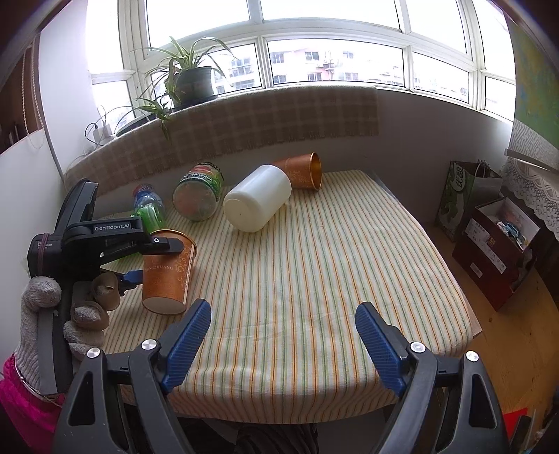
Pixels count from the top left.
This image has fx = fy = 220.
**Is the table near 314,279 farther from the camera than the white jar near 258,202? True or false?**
False

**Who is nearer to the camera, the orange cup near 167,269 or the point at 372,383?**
The point at 372,383

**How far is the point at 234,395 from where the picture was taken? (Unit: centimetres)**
Approximately 16cm

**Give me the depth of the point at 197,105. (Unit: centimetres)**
Approximately 39cm

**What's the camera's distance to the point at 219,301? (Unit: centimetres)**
Approximately 24cm

